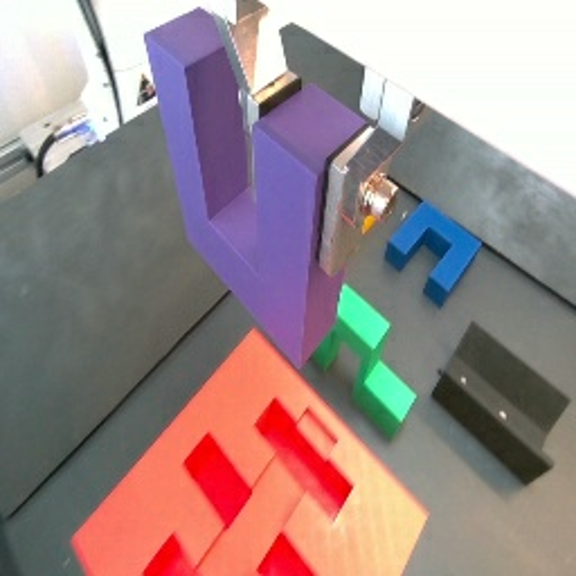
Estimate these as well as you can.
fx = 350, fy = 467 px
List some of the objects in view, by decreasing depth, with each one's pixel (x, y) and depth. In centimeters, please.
1. blue U-shaped block: [455, 248]; 51.2 cm
2. green plastic block: [383, 397]; 38.7 cm
3. green plastic block: [361, 327]; 36.3 cm
4. red puzzle board: [257, 473]; 33.8 cm

